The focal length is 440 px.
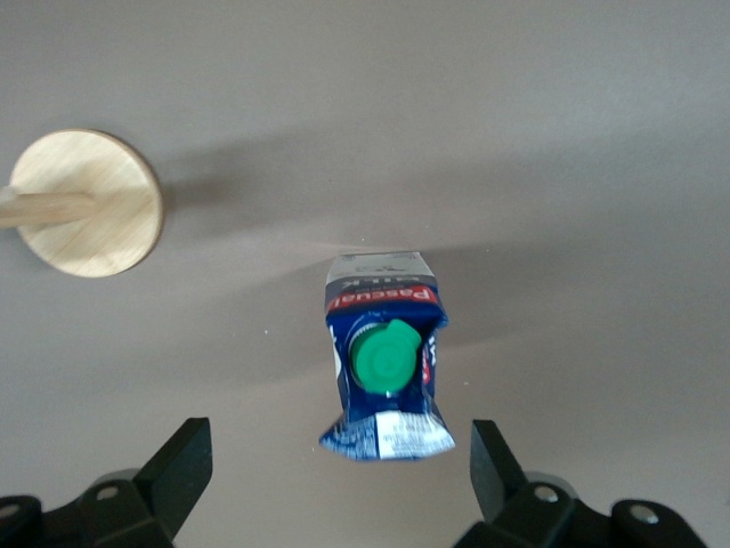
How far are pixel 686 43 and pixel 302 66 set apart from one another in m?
0.32

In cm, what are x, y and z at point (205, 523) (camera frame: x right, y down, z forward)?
(-16.8, 25.2, 45.2)

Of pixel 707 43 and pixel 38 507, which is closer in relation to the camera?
pixel 38 507

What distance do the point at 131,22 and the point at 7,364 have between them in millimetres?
329

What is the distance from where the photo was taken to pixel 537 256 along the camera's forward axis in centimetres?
39.8

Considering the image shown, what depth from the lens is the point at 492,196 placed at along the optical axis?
0.39 meters

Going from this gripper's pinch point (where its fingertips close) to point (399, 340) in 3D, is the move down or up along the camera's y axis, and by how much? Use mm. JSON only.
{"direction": "up", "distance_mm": 34}

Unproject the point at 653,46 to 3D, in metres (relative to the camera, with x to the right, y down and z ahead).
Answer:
(0.235, -0.192, 0.362)

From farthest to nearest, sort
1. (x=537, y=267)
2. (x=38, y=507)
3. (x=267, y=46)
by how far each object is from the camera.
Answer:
(x=537, y=267) → (x=267, y=46) → (x=38, y=507)

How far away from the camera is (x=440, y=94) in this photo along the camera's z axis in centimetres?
36.8

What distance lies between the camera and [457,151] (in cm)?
37.7

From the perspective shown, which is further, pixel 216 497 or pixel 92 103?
pixel 216 497

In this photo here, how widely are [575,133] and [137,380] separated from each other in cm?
45.6

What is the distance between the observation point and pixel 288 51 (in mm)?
359

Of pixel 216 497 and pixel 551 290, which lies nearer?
pixel 551 290

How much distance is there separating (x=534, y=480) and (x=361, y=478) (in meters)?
0.18

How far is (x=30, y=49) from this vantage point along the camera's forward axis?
35.5 cm

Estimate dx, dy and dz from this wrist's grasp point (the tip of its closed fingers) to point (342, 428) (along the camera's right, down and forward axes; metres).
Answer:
(-0.002, 0.011, 0.051)

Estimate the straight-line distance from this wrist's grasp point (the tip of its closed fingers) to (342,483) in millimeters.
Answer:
316

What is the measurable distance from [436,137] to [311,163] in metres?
0.11

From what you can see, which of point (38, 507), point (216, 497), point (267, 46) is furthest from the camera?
point (216, 497)

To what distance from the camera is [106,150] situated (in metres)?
0.36

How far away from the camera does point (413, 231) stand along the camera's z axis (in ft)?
1.28

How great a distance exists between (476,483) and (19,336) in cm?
44.5

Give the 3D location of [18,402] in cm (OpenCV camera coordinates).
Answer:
(-33.5, 11.8, 42.0)

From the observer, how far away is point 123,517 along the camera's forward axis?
0.309 ft

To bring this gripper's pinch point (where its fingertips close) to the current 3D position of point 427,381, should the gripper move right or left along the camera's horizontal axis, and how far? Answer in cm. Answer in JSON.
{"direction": "right", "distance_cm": 3.9}
